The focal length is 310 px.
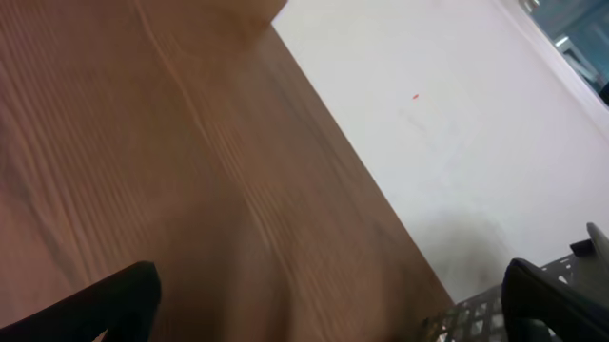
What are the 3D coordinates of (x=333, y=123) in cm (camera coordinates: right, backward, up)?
(6.1, -68.1, 10.7)

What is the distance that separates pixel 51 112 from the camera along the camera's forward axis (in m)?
0.292

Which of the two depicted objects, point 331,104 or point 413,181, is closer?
point 413,181

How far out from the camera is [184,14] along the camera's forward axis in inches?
20.40

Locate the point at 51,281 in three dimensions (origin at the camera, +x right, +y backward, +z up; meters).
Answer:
(-0.190, -0.229, -0.082)

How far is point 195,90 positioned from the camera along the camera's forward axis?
441 mm

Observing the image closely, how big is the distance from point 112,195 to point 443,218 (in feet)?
1.839

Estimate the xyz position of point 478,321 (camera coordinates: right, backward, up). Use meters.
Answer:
(0.185, -0.329, -0.161)

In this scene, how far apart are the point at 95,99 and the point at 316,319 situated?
13.95 inches

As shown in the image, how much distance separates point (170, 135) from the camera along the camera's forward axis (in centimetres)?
37.2

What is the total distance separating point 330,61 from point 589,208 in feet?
1.751

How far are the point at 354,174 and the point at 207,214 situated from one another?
13.64 inches

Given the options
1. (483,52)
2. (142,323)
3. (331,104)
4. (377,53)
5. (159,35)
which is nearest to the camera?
(142,323)

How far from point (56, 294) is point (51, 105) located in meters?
0.179

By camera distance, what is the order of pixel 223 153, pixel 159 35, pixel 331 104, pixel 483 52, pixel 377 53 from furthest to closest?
1. pixel 331 104
2. pixel 377 53
3. pixel 483 52
4. pixel 159 35
5. pixel 223 153

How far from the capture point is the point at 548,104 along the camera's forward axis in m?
0.488

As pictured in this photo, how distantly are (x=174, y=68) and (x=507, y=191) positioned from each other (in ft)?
1.906

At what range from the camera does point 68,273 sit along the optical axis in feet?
0.780

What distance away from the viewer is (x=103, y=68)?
14.02 inches

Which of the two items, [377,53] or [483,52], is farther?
[377,53]

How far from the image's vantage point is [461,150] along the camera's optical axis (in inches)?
22.41

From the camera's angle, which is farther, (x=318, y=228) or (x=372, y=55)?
(x=372, y=55)

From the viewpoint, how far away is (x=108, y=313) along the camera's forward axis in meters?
0.072
